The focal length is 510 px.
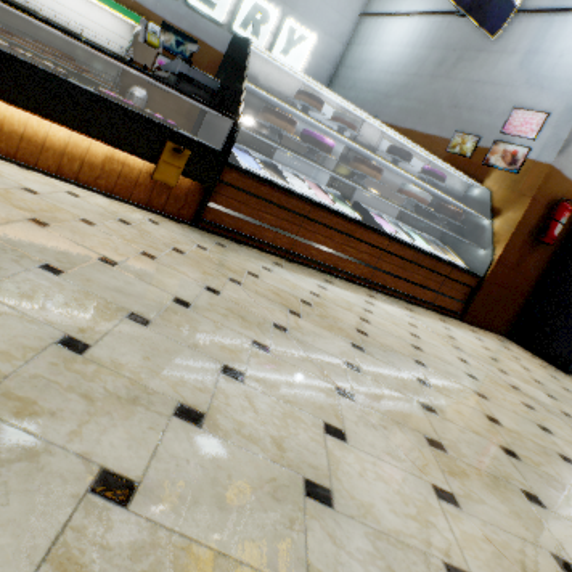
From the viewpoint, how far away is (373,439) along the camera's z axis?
2073 mm

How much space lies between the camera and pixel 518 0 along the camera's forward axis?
6.61 meters

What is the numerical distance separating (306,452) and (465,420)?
148cm

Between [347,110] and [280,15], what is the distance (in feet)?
15.7

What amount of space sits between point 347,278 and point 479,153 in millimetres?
3146

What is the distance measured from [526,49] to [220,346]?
6.91 metres

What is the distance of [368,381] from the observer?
2721 millimetres

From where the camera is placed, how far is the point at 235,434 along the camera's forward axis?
161 centimetres

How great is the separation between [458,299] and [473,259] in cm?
59

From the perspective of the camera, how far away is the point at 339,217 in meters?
5.20

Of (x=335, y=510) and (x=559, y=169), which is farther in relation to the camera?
(x=559, y=169)

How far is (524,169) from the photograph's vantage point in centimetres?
662

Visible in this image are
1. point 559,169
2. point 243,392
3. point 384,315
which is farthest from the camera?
point 559,169

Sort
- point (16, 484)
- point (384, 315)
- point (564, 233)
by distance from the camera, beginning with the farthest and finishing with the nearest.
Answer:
point (564, 233), point (384, 315), point (16, 484)

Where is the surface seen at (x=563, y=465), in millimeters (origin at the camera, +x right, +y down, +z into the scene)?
(1511, 972, 2960)

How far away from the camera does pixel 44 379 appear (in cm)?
140

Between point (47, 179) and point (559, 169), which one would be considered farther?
point (559, 169)

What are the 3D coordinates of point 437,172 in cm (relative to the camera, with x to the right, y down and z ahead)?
(184, -140, 629)

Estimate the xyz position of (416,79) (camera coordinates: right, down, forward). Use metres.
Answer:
(2.16, -3.45, 8.47)

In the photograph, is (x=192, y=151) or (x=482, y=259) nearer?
(x=192, y=151)

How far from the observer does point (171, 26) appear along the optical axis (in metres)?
8.44

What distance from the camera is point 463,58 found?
7806 mm

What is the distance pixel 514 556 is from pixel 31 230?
2.39m
